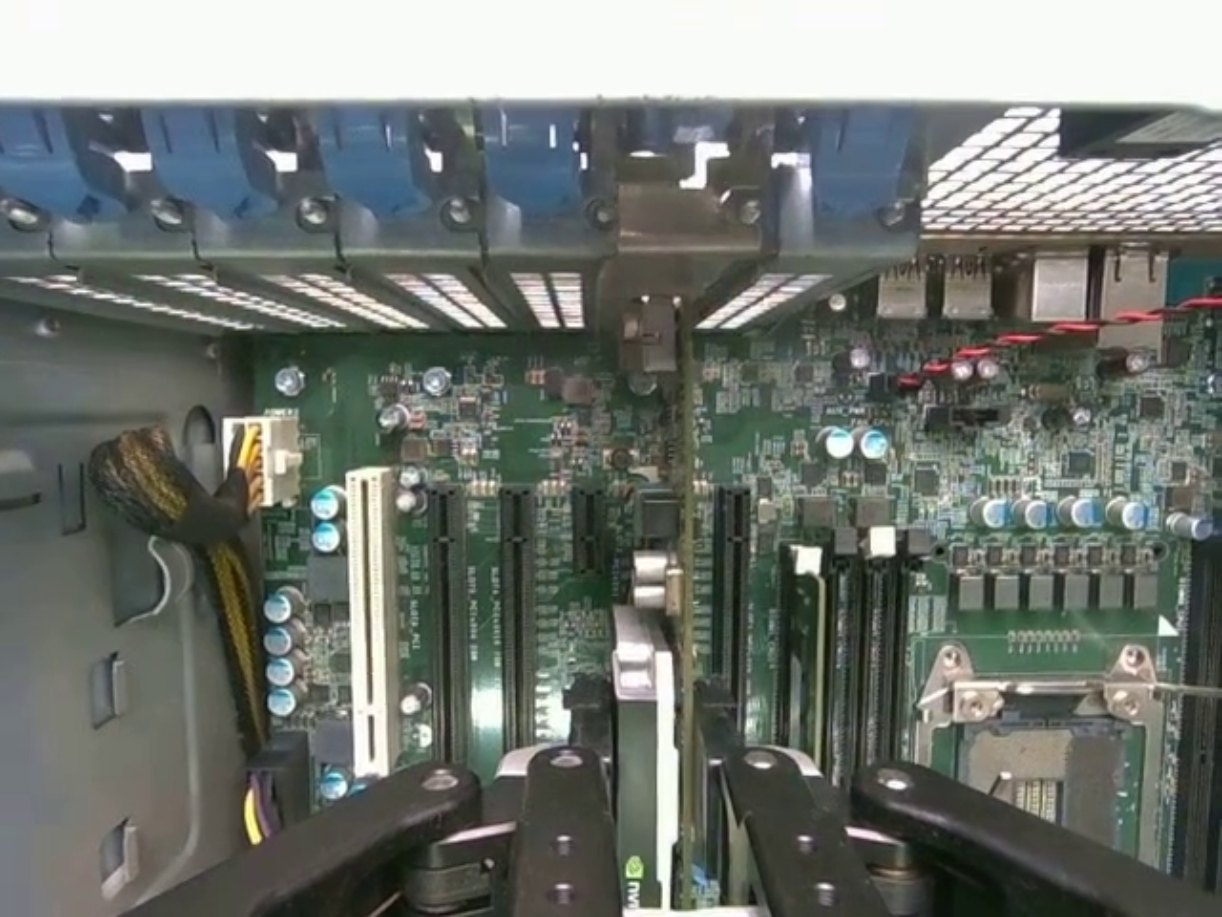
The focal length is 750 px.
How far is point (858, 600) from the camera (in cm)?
22.1
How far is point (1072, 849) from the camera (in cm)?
8.8
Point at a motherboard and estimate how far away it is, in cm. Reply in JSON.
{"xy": [948, 530], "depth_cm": 22.1}
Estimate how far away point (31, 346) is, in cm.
13.9
